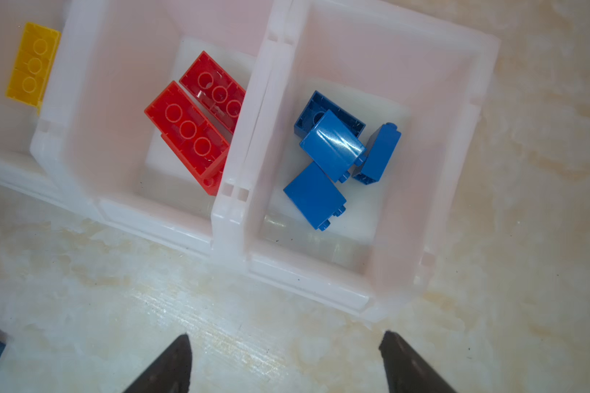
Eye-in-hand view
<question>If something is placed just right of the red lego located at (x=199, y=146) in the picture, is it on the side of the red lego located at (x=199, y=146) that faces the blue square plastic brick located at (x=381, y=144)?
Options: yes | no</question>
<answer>yes</answer>
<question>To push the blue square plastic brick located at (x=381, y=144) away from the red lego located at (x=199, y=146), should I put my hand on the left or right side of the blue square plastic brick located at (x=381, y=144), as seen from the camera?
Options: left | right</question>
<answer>left</answer>
